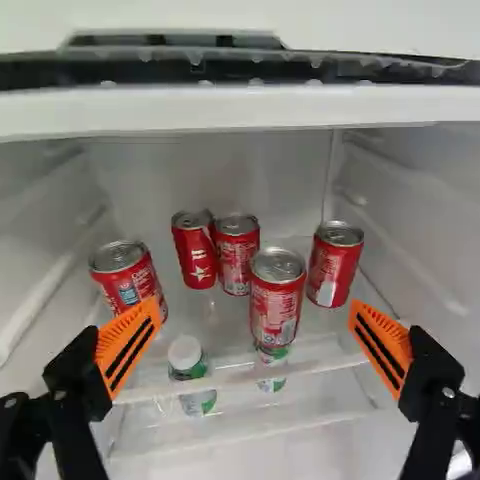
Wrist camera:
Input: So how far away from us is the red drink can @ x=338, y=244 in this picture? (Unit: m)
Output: 0.26 m, roughly.
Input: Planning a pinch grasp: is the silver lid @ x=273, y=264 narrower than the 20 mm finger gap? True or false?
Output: false
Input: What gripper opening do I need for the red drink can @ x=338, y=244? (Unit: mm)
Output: Approximately 52 mm.
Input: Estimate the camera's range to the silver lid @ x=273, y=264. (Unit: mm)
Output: 235 mm.
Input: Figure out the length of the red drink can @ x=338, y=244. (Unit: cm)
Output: Around 11 cm, longest side.
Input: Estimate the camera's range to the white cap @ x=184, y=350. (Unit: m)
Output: It's 0.30 m away.
